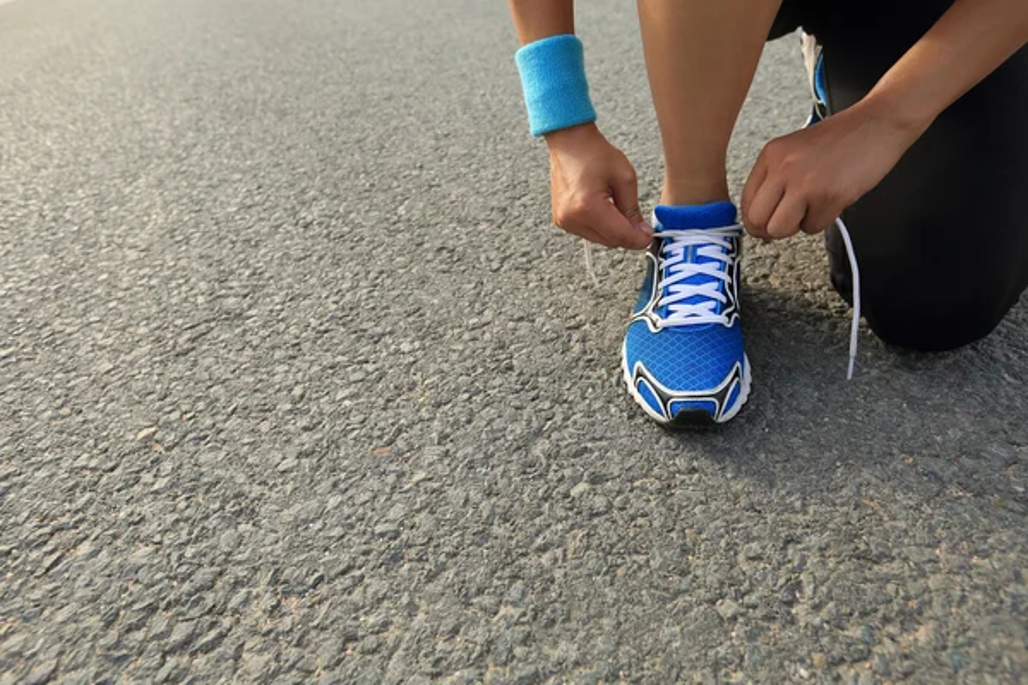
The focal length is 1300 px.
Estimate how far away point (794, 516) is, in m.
0.929
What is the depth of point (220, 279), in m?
1.244
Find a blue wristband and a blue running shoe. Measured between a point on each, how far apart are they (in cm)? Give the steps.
Blue wristband: at (555, 84), depth ≈ 105.7 cm
Blue running shoe: at (689, 321), depth ≈ 103.8 cm
Gap in the image plane ≈ 22.0 cm
Depth gap = 105.7 − 103.8 = 1.9 cm
Distance = √(gap in the image plane² + depth gap²) = √(22.0² + 1.9²) = 22.1 cm
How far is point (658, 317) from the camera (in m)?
1.053
